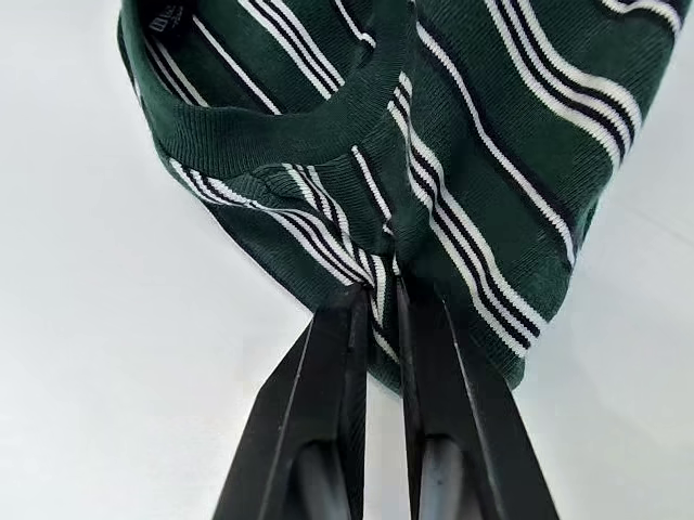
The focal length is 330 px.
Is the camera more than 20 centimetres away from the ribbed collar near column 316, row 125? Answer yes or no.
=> no
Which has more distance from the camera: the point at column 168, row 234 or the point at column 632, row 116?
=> the point at column 168, row 234
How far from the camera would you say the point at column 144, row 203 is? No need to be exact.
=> about 12 centimetres
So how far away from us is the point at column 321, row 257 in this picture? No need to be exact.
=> about 10 centimetres
